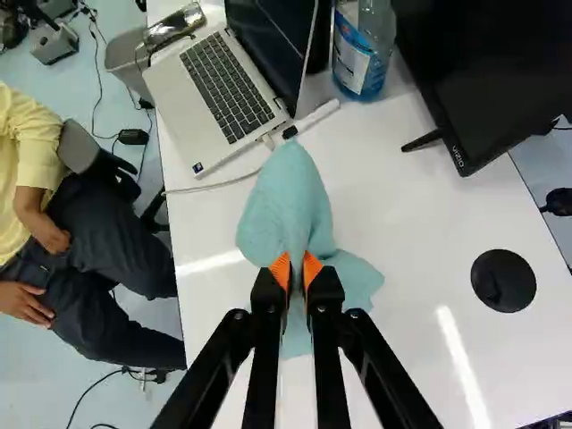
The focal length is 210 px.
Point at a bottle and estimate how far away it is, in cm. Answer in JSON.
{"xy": [364, 22], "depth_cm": 27.8}
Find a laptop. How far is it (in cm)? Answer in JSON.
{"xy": [223, 91], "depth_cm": 42.5}
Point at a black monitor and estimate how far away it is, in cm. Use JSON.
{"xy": [489, 62], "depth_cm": 21.3}
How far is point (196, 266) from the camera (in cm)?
36.3
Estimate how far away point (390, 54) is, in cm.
31.9
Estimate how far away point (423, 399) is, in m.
0.08
